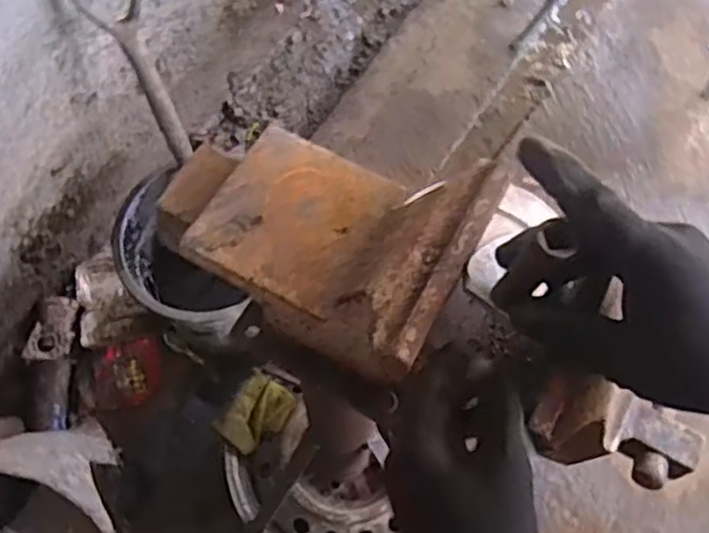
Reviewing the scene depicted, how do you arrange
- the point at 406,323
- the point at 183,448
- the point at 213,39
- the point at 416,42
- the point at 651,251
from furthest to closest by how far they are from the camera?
the point at 416,42, the point at 213,39, the point at 183,448, the point at 406,323, the point at 651,251

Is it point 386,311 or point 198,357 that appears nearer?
point 386,311

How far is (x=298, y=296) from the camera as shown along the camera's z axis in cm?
46.3

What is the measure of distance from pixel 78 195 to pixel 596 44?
117.0cm

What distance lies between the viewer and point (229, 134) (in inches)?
61.44

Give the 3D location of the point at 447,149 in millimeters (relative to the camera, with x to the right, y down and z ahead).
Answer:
(194, -246, 1548)

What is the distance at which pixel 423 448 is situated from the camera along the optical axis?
14.51 inches

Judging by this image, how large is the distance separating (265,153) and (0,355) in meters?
1.047

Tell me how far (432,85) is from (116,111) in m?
0.708

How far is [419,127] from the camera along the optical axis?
159.5 centimetres

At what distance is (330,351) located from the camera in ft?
1.852

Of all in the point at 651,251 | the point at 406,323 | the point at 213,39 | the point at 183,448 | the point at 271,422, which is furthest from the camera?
the point at 213,39

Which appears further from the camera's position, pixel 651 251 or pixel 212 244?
pixel 212 244

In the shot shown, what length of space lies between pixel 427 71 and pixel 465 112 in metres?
0.136

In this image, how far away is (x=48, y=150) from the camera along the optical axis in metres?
1.170

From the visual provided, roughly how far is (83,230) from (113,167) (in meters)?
0.135

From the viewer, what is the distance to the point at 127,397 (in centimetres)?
128.5

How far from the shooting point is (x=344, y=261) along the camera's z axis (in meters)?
0.477

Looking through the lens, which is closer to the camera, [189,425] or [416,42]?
[189,425]

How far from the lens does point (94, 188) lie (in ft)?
4.348

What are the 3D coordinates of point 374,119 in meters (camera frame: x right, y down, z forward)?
(0.042, -0.321, 1.597)

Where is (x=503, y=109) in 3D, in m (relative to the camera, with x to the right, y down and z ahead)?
(0.323, -0.343, 1.619)

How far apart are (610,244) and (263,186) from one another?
23.7 centimetres
